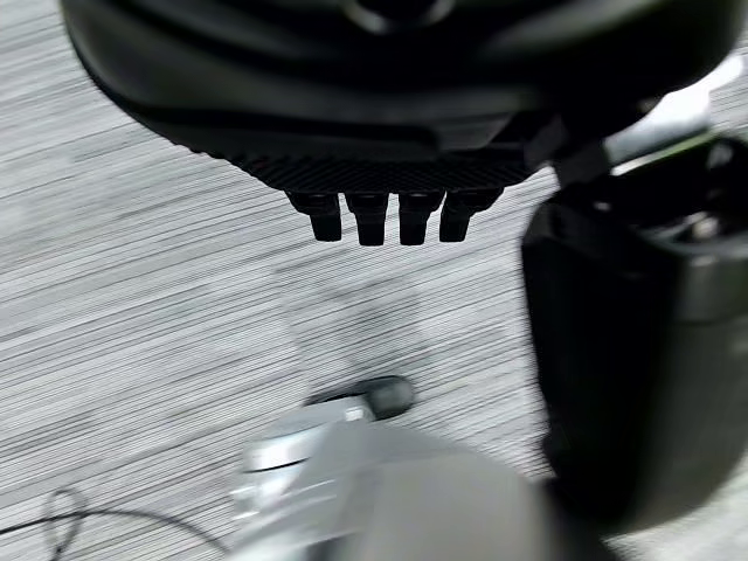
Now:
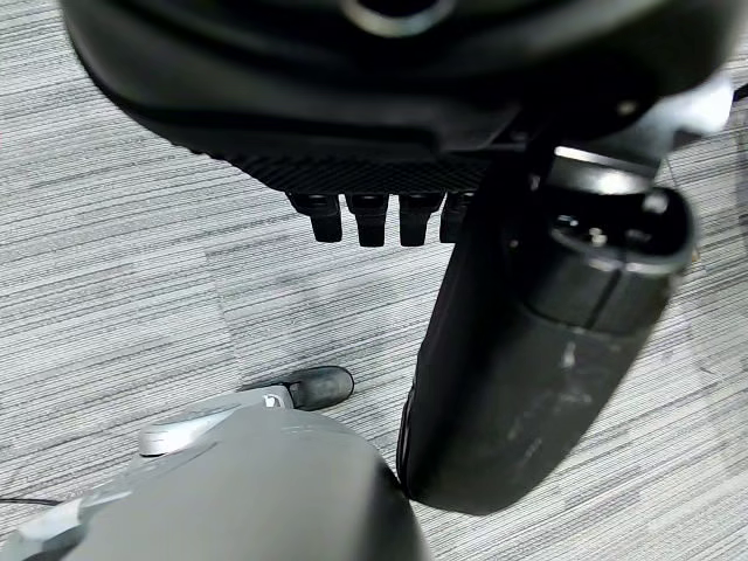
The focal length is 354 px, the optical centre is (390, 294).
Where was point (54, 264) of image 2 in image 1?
[140, 288]
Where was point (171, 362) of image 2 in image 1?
[245, 376]
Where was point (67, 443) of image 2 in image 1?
[149, 457]
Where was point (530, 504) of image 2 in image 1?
hidden
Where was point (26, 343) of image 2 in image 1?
[115, 361]
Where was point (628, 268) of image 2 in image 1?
moved
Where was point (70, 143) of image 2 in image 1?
[150, 176]
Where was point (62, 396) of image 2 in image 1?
[147, 412]
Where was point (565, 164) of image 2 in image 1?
moved
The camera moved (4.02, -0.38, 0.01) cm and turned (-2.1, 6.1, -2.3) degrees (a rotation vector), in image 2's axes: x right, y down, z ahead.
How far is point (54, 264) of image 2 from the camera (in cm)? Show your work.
Match in image 1: (140, 288)
Lens distortion: small
With the camera's turn undone = (140, 288) rotated by (2.1, -6.1, 2.3) degrees = (79, 262)
Shift in x = 79 − 54 = 25 px
Pixels from centre = 79 − 390 = -311 px
Depth = (focal length × move right − pixels from centre × move ahead) ÷ shift = (354 × 4.02 − (-311) × 0.01) ÷ 25 = (1423.08 − (-3.11)) ÷ 25 = 1426.19 ÷ 25 = 57.0 cm
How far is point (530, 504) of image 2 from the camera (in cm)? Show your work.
Match in image 1: hidden, so can't triangulate
Depth ≈ 65.1 cm
